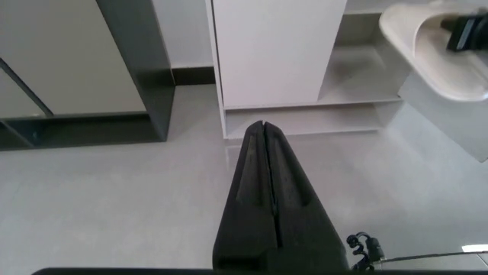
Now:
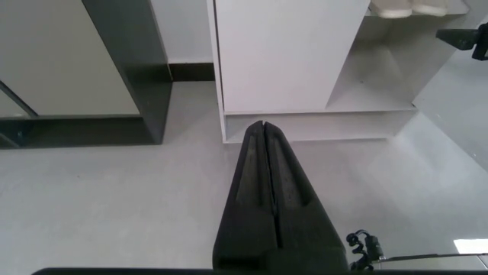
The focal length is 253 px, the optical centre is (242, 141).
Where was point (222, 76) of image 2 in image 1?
[221, 73]
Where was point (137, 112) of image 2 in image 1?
[144, 109]
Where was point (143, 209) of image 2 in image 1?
[150, 201]
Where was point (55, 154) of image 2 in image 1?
[67, 154]
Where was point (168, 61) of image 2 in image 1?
[171, 66]
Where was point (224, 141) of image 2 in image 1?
[224, 136]
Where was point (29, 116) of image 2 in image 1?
[45, 115]
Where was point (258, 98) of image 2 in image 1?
[254, 92]
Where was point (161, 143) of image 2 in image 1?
[165, 140]
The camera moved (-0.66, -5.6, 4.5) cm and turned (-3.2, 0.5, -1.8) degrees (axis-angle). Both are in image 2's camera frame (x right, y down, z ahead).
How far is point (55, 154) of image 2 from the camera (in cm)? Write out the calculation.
In image 1: (67, 154)
Lens distortion: small
Without the rotation = (67, 154) rotated by (3.2, -0.5, 1.8) degrees = (64, 134)
Disparity in y = 134 - 154 = -20 px
Pixels from centre = 134 - 141 = -7 px
Depth = (focal length * move down - pixels from centre * move ahead) / disparity = (253 * (-5.6) - (-7) * 4.5) / (-20) = (-1416.8 - (-31.5)) / (-20) = -1385.3 / (-20) = 69.3 cm
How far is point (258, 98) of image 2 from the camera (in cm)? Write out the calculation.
In image 1: (254, 92)
Lens distortion: small
Without the rotation = (254, 92) rotated by (3.2, -0.5, 1.8) degrees = (254, 78)
Disparity in y = 78 - 98 = -20 px
Pixels from centre = 78 - 141 = -63 px
Depth = (focal length * move down - pixels from centre * move ahead) / disparity = (253 * (-5.6) - (-63) * 4.5) / (-20) = (-1416.8 - (-283.5)) / (-20) = -1133.3 / (-20) = 56.7 cm
